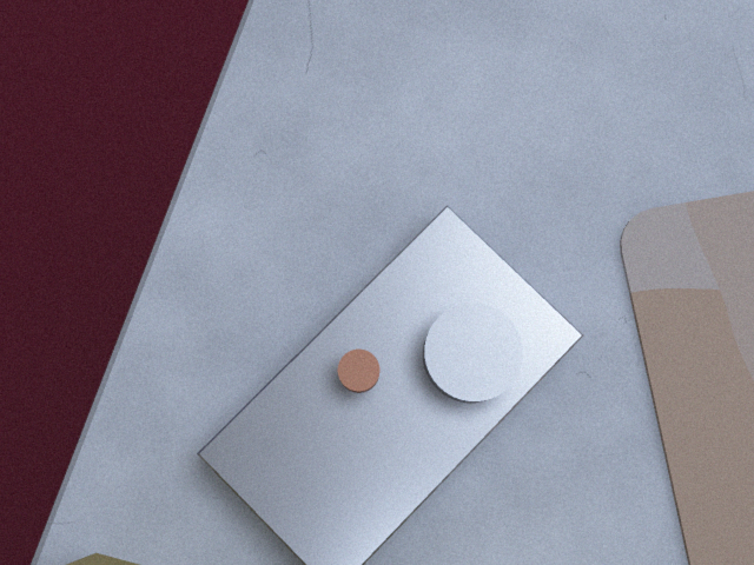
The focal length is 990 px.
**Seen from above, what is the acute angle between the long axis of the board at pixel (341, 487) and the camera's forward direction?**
42°

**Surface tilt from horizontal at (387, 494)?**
0°

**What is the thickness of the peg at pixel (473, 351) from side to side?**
2.5 cm

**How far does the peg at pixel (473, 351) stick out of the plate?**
0.9 cm

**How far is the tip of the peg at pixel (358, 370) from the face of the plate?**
0.8 cm

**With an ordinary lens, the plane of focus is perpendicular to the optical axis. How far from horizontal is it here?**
9°

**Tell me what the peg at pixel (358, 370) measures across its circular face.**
1.1 cm

